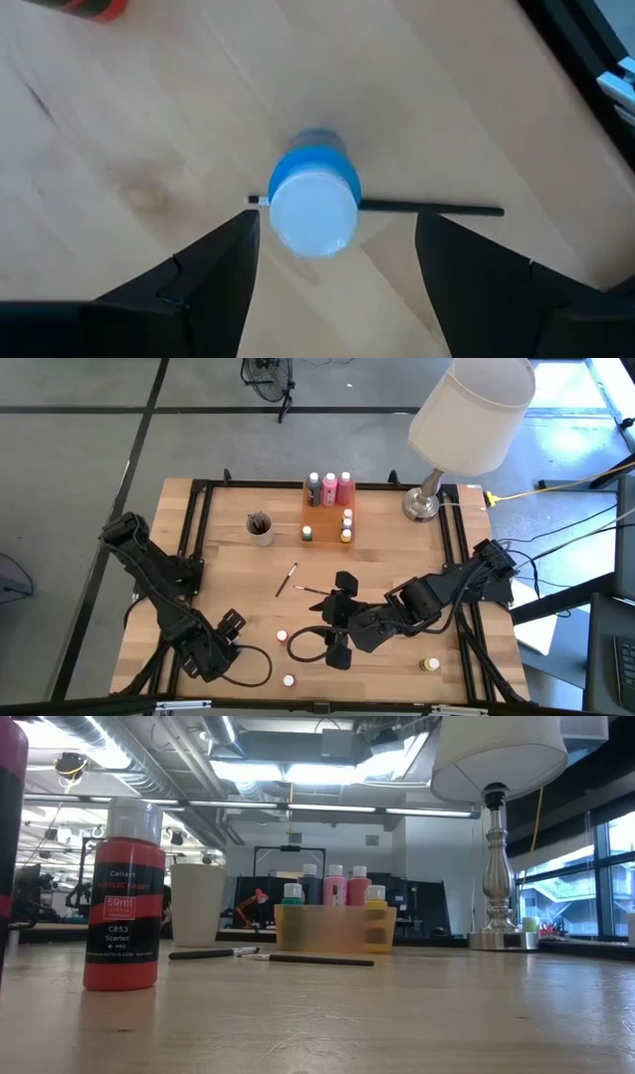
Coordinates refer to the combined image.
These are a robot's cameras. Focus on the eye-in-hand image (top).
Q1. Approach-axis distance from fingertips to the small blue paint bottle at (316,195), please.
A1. 0.9cm.

